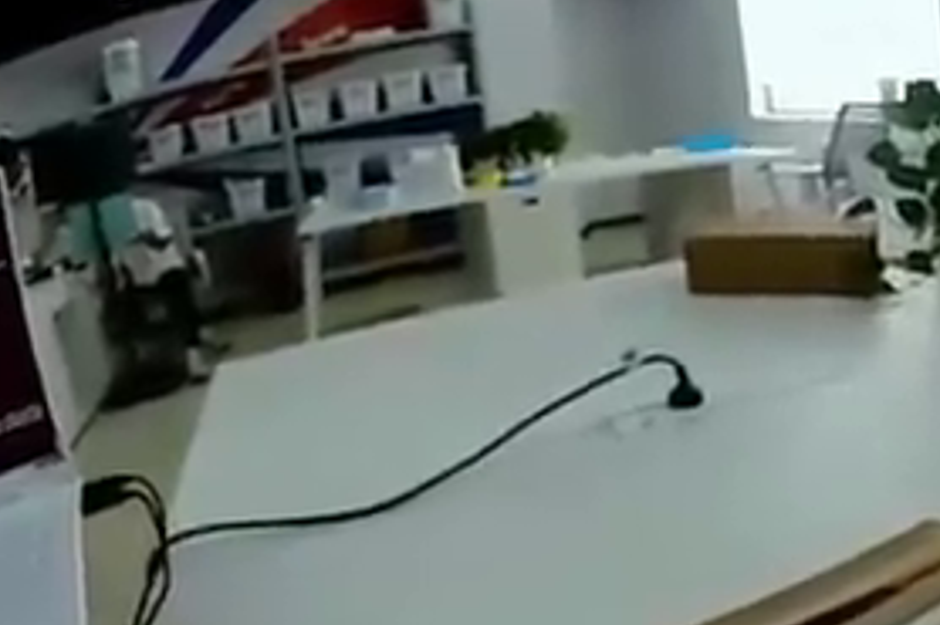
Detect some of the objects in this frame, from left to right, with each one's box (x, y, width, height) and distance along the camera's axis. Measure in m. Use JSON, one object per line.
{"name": "white storage bin", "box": [189, 111, 44, 44], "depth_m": 4.981}
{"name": "white storage bin", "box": [223, 179, 44, 41], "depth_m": 5.160}
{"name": "white storage bin", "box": [233, 101, 44, 44], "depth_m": 5.060}
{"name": "white storage bin", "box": [294, 84, 41, 48], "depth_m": 5.152}
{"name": "white storage bin", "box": [335, 78, 44, 44], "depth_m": 5.159}
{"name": "white storage bin", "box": [382, 68, 44, 47], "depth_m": 5.230}
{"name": "white storage bin", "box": [426, 64, 44, 41], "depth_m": 5.348}
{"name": "green potted plant", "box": [463, 111, 108, 61], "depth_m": 3.509}
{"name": "brown cardboard box", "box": [683, 213, 200, 84], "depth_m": 1.047}

